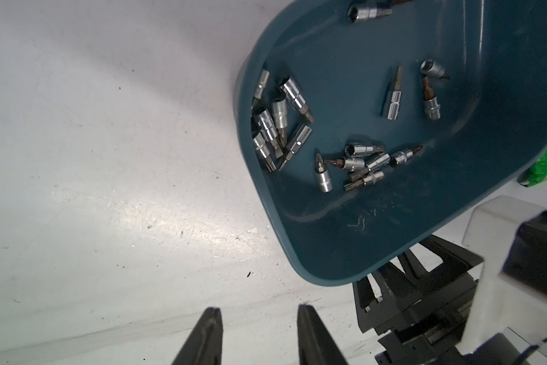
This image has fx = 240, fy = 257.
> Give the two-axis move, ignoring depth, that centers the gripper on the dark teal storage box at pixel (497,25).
8.0 in right and 4.1 in up
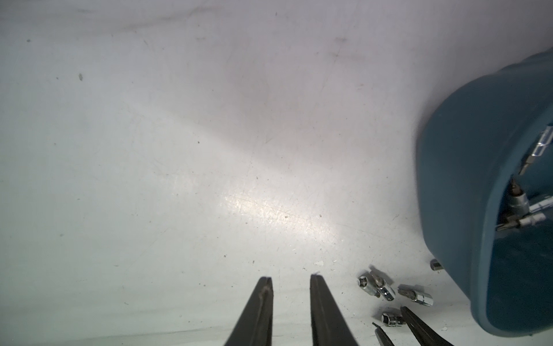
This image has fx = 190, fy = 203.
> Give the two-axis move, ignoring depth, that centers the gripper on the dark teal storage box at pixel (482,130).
4.0 in right and 2.4 in up
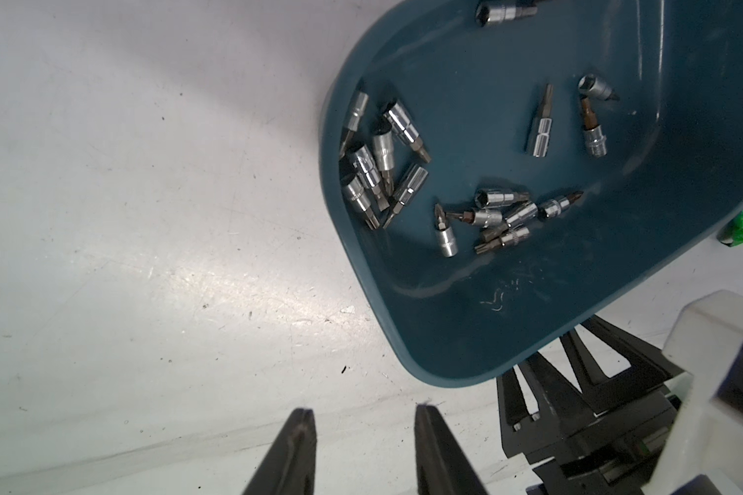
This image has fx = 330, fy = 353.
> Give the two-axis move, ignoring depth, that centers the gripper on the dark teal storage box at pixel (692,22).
7.8 in right and 4.0 in up
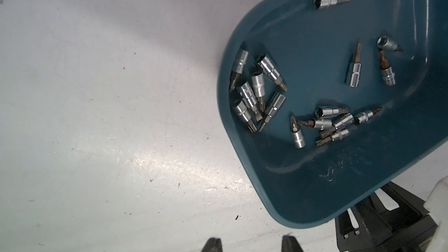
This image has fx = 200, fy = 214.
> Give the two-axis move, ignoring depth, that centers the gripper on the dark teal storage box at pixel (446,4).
7.6 in right and 3.9 in up
